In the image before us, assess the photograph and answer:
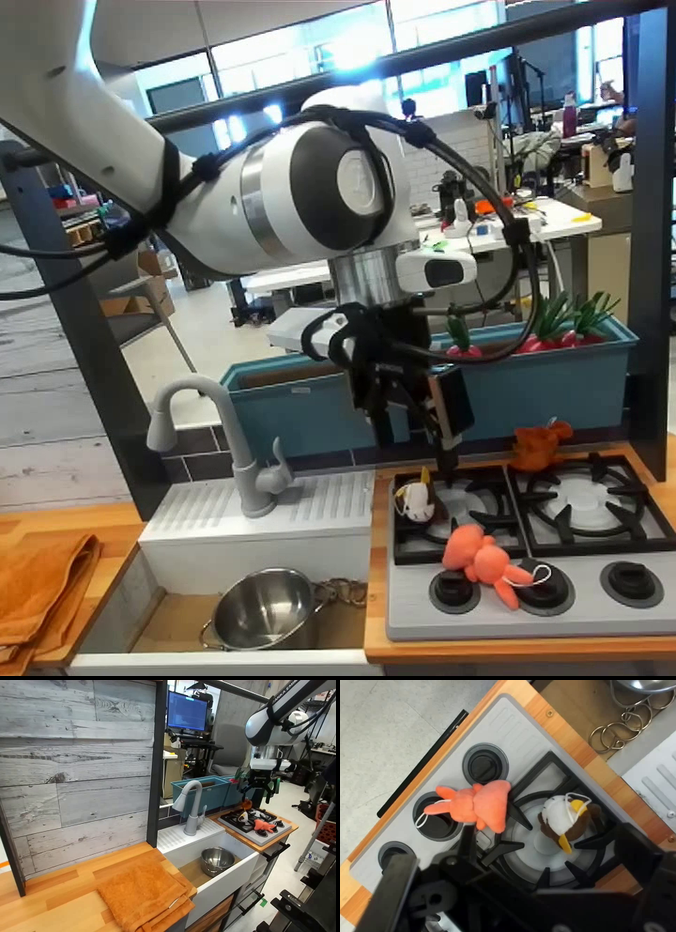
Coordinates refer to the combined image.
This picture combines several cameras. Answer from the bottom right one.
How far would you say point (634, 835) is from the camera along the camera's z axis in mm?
140

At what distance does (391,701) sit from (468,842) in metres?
0.881

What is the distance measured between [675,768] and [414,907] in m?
0.273

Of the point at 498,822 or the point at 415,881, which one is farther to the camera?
the point at 498,822

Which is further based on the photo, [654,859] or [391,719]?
[391,719]

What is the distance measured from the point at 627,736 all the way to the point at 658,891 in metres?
0.295

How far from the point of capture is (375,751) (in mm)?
899

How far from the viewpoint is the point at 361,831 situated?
991 mm

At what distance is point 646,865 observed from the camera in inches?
5.10

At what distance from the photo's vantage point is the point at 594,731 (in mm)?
336

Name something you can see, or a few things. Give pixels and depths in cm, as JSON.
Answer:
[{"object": "rabbit toy", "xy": [473, 806], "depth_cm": 24.6}, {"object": "bird toy", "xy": [565, 819], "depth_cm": 20.5}, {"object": "stove", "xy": [513, 732], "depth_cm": 25.6}]

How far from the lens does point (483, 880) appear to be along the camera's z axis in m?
0.093

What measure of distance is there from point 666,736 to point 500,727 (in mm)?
168

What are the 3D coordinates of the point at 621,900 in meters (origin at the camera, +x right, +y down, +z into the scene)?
(0.040, 0.033, 0.092)

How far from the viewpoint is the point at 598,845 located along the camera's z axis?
260 mm

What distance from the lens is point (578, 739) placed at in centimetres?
26.5

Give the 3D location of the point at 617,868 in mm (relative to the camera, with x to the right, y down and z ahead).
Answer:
(123, 70, 290)

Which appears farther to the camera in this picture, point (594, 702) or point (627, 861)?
point (594, 702)
